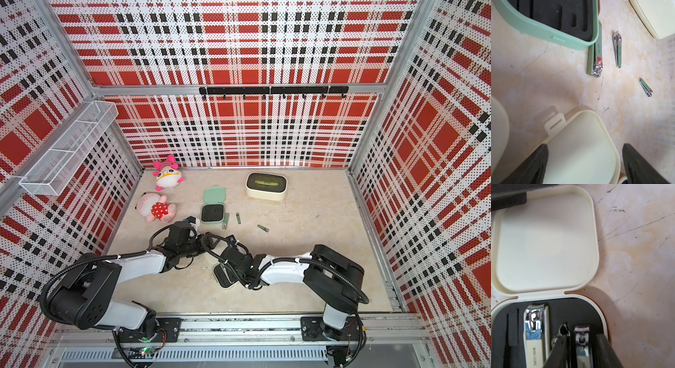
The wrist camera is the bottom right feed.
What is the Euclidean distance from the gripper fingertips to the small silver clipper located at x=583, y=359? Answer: It's 0.012 m.
